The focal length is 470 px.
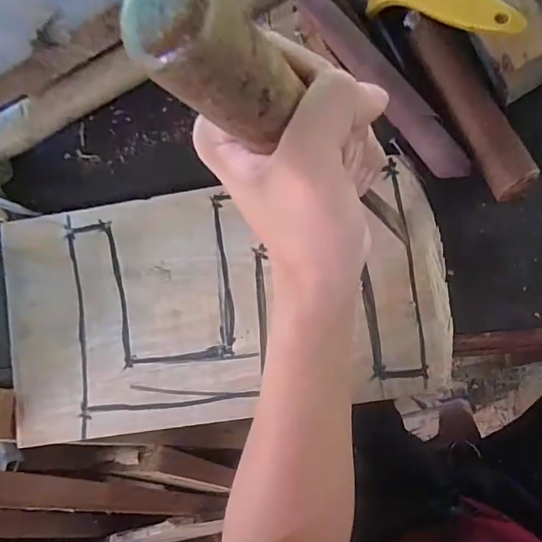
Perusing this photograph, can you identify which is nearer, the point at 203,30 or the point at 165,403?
the point at 203,30

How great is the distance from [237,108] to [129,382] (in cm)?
26.7

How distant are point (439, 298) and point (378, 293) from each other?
0.044 m

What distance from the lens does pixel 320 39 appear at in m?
0.374

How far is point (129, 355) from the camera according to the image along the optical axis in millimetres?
380

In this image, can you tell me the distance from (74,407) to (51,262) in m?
0.114

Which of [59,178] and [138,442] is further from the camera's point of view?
[138,442]

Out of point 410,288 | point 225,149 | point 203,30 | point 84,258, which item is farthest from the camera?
point 84,258

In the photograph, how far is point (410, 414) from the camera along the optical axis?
0.961 metres

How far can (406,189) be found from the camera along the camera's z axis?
13.51 inches

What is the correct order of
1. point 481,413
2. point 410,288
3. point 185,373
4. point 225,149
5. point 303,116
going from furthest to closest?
point 481,413, point 185,373, point 410,288, point 225,149, point 303,116

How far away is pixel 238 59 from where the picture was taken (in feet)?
0.515

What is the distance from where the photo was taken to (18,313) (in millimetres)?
419

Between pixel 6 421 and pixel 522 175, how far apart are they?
42.0 cm

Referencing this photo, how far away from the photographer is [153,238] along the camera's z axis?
0.397 metres

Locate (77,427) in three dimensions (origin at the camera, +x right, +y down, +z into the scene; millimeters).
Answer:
(-143, 124, 383)

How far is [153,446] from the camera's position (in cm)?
61.5

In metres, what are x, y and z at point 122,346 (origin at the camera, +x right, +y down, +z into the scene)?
(-0.108, 0.063, 0.387)

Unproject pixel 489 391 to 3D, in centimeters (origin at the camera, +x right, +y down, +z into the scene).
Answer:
(47.9, 26.2, 93.2)

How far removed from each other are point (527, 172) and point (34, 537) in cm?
83.3

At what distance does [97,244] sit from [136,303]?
5.7cm

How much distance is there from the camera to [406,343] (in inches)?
12.53

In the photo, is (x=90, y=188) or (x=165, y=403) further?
(x=90, y=188)
